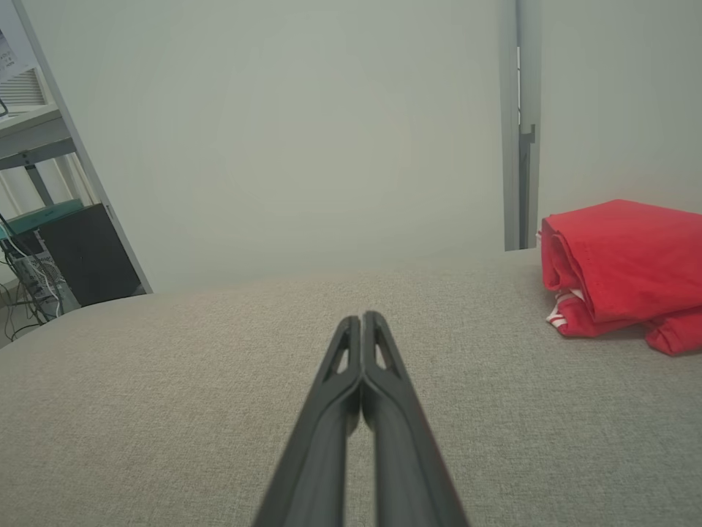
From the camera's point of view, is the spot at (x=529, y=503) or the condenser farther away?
I can't spot any condenser.
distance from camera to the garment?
approx. 278 millimetres
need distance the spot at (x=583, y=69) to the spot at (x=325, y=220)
approx. 580 millimetres
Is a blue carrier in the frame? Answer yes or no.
no
